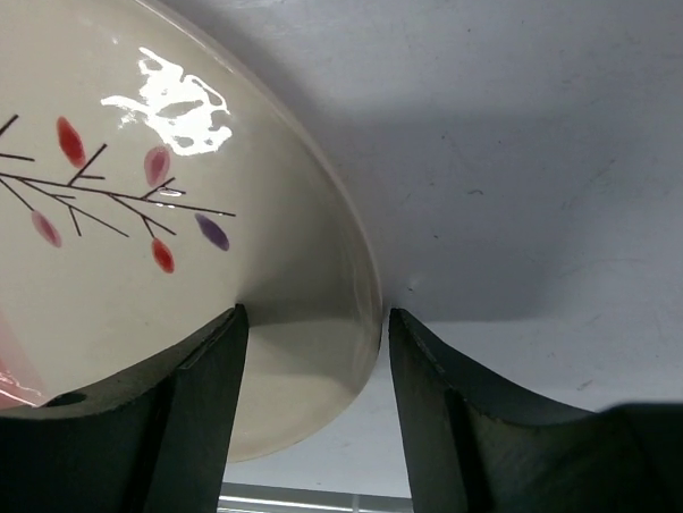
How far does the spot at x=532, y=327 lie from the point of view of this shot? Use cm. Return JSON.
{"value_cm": 14.9}

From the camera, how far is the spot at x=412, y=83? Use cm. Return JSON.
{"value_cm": 10.4}

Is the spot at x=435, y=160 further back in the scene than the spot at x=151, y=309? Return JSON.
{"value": false}

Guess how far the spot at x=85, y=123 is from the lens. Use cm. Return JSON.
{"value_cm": 11.3}

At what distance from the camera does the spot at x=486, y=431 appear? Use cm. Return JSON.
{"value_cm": 5.5}

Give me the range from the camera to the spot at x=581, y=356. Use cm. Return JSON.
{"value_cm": 15.5}

